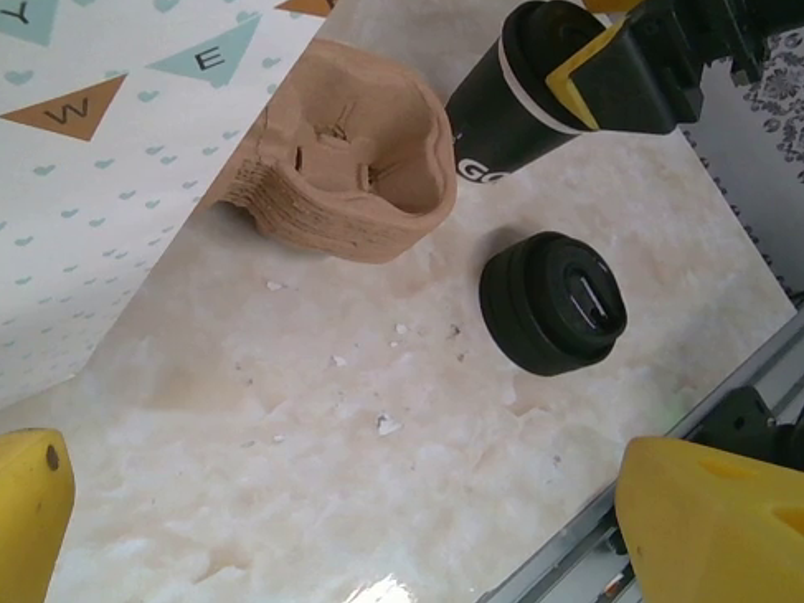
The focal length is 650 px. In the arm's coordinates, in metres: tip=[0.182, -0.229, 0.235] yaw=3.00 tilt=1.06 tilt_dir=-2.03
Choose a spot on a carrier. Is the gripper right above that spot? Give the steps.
Carrier: pixel (344, 166)
Spot straight below the gripper: (83, 548)
Offset right in the image ≈ 0.094 m
Offset up in the image ≈ 0.192 m
Image right, in the arm's axes = (cos(yaw), sin(yaw)) = (cos(3.00), sin(3.00)) = (-0.990, 0.141)
Image up, in the arm's axes = (-sin(yaw), cos(yaw)) = (-0.141, -0.990)
Move = offset right × image right + offset up × image up = 0.094 × (-0.990, 0.141) + 0.192 × (-0.141, -0.990) = (-0.120, -0.177) m
Target = tip + move = (0.182, -0.229) + (-0.120, -0.177) = (0.062, -0.406) m
Length of the move = √((-0.120)² + (-0.177)²) = 0.214 m
Lined up (within 0.02 m)? 0.214 ≥ 0.02, so no
